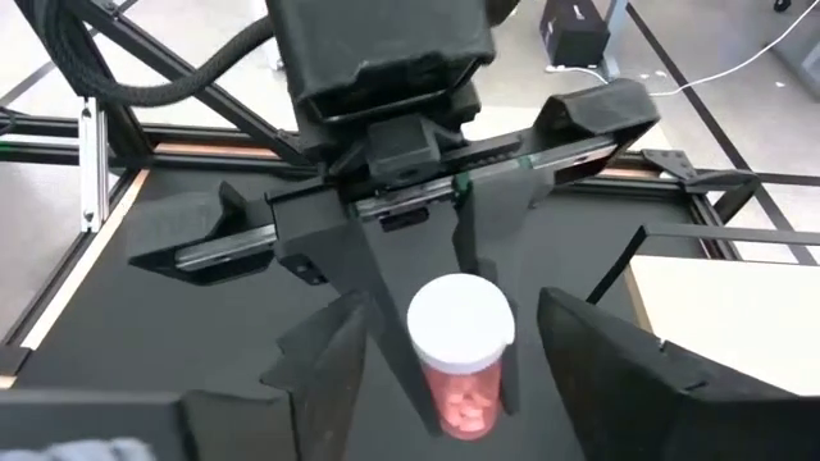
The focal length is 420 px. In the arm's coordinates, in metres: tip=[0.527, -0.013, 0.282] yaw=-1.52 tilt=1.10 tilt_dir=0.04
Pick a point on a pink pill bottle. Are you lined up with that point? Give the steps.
Pink pill bottle: at (459, 314)
Going straight down, the gripper lands at: (451, 305)
Gap right in the picture ≈ 0.002 m
Gap up in the picture ≈ -0.003 m
Picture right, in the arm's axes = (cos(yaw), sin(yaw)) = (cos(-1.52), sin(-1.52)) = (0.051, -0.999)
Picture up, in the arm's axes = (-sin(yaw), cos(yaw)) = (0.999, 0.051)
Move = gap right × picture right + gap up × picture up = 0.002 × (0.051, -0.999) + (-0.003) × (0.999, 0.051) = (-0.003, -0.002) m
New position = tip + move = (0.527, -0.013) + (-0.003, -0.002) = (0.524, -0.015) m
Distance to move = √((-0.003)² + (-0.002)²) = 0.004 m
Lined up (within 0.02 m)? 0.004 < 0.02, so yes
